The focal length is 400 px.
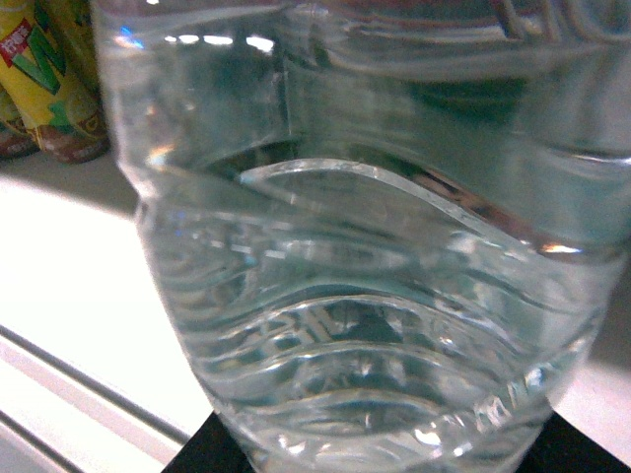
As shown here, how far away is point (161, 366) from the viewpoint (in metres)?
0.216

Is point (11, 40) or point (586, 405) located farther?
point (11, 40)

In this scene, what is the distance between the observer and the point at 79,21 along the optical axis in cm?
34.8

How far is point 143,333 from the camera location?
233mm

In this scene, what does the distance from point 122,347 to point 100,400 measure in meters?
0.030

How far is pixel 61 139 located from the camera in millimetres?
357

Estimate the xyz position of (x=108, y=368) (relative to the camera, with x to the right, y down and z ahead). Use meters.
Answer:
(-0.120, 0.070, 0.219)

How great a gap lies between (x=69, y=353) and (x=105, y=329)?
0.073 feet

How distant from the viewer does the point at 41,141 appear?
358mm

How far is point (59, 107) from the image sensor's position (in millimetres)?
341

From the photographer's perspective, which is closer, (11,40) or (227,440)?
(227,440)

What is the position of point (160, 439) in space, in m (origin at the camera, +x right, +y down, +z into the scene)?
(-0.082, 0.099, 0.196)

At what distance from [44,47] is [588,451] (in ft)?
1.349

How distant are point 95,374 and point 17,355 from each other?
66mm

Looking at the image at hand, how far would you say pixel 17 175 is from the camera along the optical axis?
0.380 m

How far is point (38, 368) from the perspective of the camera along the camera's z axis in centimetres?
23.2

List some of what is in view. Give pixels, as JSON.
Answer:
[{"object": "water bottle", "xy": [366, 297]}]

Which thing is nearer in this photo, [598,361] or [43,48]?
[598,361]
